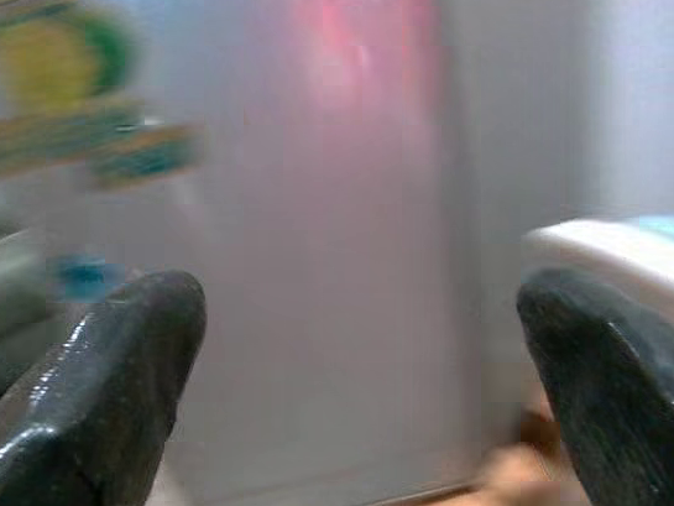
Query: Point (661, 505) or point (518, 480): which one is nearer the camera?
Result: point (661, 505)
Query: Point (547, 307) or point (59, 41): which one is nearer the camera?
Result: point (547, 307)
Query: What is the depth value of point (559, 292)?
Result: 0.086m
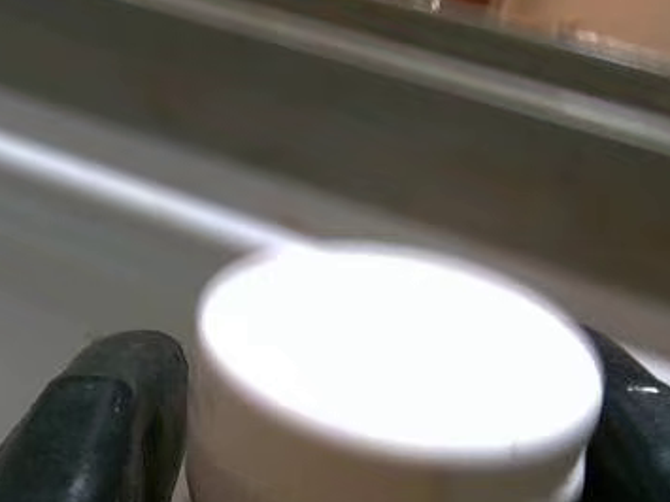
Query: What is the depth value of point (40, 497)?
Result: 0.059m
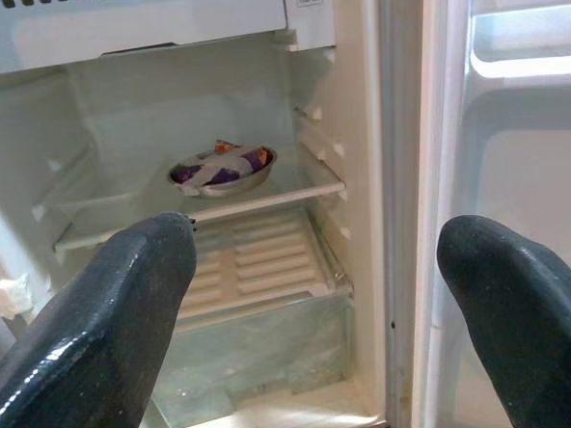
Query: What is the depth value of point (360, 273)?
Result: 0.553m
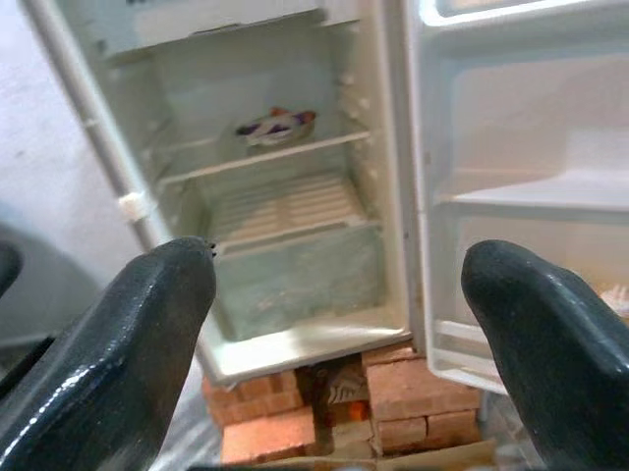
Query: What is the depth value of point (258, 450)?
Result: 0.842m
